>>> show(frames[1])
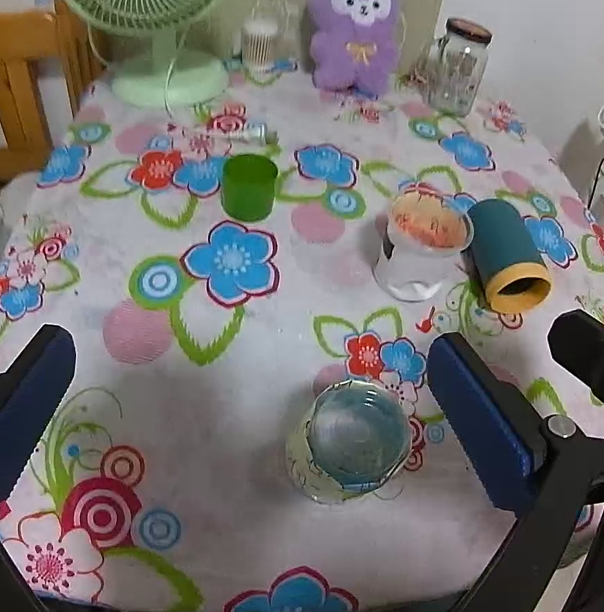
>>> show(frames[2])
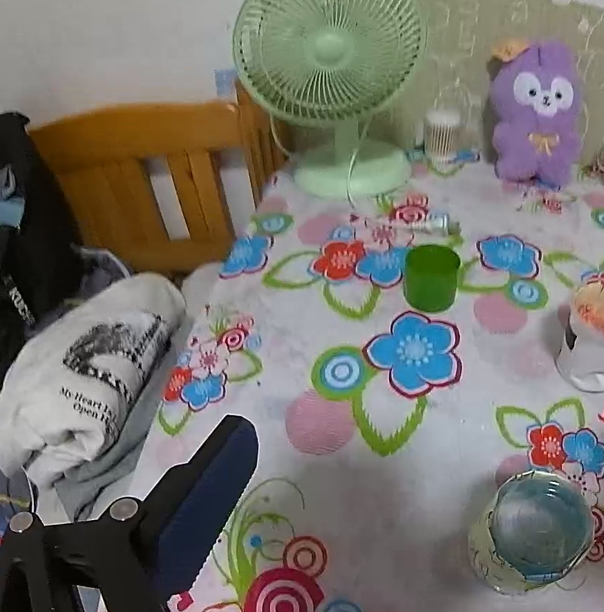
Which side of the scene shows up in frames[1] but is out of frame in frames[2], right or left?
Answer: right
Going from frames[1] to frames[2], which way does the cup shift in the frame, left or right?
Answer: right
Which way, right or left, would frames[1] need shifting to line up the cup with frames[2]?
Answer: right
